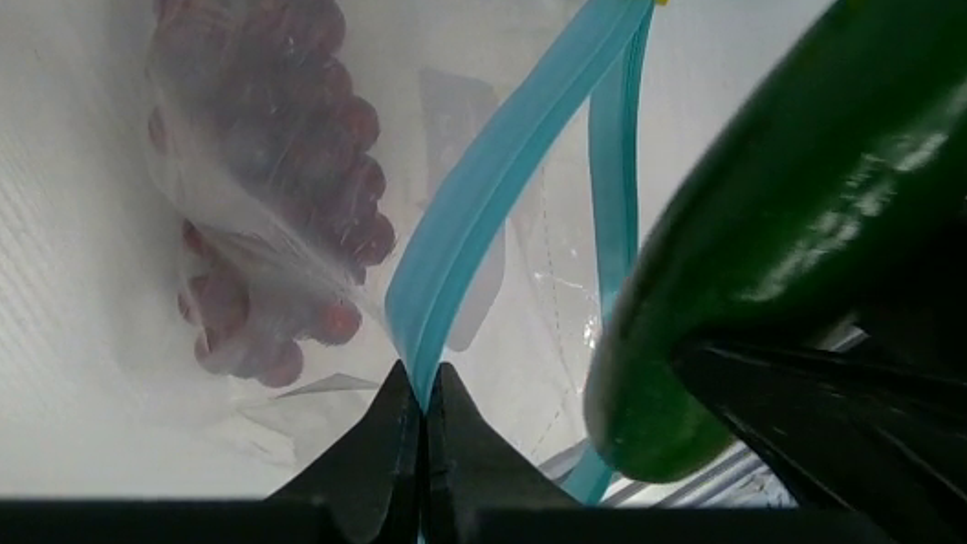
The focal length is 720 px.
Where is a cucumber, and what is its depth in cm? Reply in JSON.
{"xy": [889, 112], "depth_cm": 11.6}
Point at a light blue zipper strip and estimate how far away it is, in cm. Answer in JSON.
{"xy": [469, 207], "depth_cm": 13.3}
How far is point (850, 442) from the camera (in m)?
0.132
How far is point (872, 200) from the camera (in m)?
0.123
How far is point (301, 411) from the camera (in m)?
0.330
